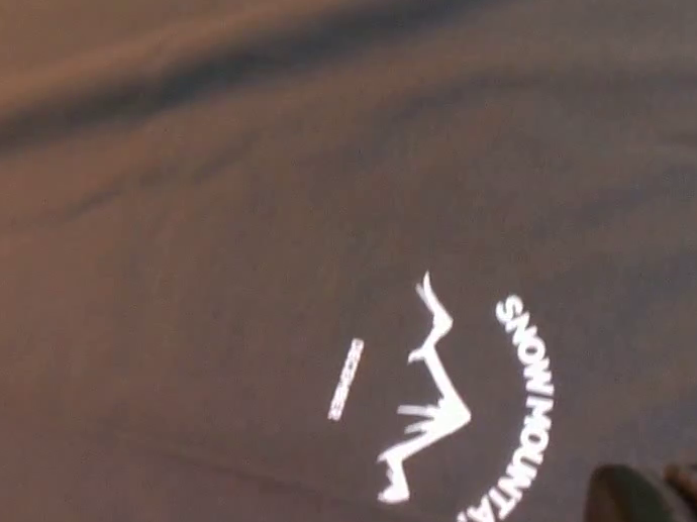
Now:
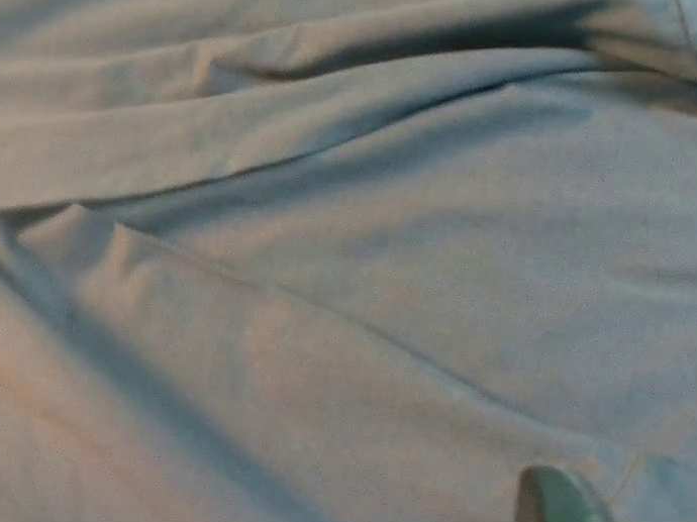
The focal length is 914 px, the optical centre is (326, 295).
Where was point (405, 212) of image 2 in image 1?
[438, 70]
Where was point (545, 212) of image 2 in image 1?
[590, 69]
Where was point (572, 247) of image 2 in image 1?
[617, 107]
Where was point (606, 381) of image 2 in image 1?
[648, 248]
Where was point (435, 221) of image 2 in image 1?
[471, 80]
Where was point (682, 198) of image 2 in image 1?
out of view
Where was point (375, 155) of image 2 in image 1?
[406, 8]
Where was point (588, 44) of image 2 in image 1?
out of view
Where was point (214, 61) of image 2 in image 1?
out of view
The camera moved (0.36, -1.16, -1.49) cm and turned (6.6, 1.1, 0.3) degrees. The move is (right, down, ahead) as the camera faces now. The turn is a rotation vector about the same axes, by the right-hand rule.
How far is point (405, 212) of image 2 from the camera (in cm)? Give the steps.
Match in image 1: (438, 70)
Lens distortion: small
With the camera's turn undone = (438, 70) rotated by (-6.6, -1.1, -0.3) degrees = (417, 179)
Parallax in y = 179 - 212 = -33 px
Pixels from centre = 179 - 295 = -116 px
Depth = (focal length · move down - pixels from centre · move ahead) / parallax = (914 · (-1.16) - (-116) · (-1.49)) / (-33) = (-1060.24 - 172.84) / (-33) = -1233.08 / (-33) = 37.4 cm
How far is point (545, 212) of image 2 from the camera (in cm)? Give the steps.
Match in image 1: (590, 69)
Lens distortion: small
With the camera's turn undone = (590, 69) rotated by (-6.6, -1.1, -0.3) degrees = (565, 178)
Parallax in y = 178 - 212 = -34 px
Pixels from centre = 178 - 295 = -117 px
Depth = (focal length · move down - pixels from centre · move ahead) / parallax = (914 · (-1.16) - (-117) · (-1.49)) / (-34) = (-1060.24 - 174.33) / (-34) = -1234.57 / (-34) = 36.3 cm
